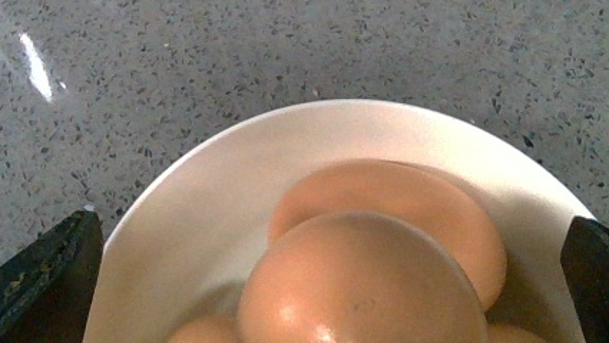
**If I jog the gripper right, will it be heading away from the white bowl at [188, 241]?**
yes

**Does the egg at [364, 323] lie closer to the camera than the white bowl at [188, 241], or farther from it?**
closer

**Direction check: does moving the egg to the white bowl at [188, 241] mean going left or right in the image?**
left

